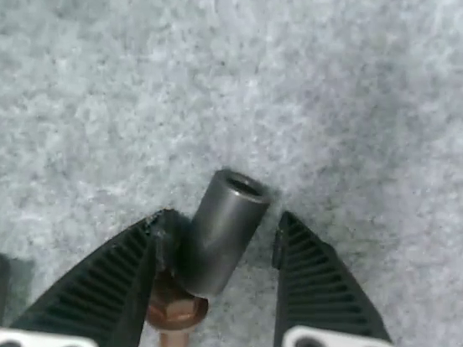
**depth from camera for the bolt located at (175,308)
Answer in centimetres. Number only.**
11.1

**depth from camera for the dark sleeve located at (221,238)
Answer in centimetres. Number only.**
10.5

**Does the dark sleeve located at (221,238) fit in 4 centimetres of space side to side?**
Yes.

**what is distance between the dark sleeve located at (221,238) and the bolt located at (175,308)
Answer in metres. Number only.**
0.026

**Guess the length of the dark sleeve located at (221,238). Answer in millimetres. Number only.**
38

